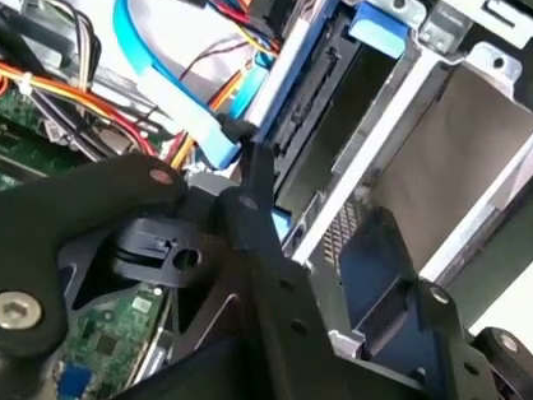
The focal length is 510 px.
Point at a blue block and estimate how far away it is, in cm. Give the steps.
Location: (372, 27)
Endpoints: (354, 17), (406, 43)
Span in the image = sqrt((406 - 354)^2 + (43 - 17)^2) = 58 px
Physical span ≈ 1.6 cm
Depth = focal length * physical span / span in the image = 510 * 1.6 / 58 = 14.1 cm
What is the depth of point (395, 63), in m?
0.158
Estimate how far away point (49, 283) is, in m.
0.071
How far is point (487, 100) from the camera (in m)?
0.231
